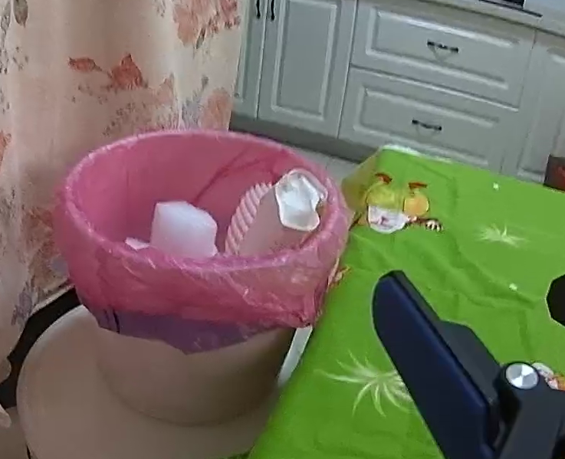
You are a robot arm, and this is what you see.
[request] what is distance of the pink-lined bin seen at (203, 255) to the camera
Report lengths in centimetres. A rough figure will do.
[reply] Approx. 33 cm.
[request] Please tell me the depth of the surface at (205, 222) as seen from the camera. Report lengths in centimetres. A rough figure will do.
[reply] Approx. 34 cm.
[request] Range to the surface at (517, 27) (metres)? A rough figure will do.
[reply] Approx. 1.56 m.
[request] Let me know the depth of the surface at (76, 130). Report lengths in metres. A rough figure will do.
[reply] Approx. 0.48 m.
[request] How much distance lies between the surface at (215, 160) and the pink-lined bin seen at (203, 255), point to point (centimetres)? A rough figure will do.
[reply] Approx. 20 cm.
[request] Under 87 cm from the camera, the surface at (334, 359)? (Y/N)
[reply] Y.
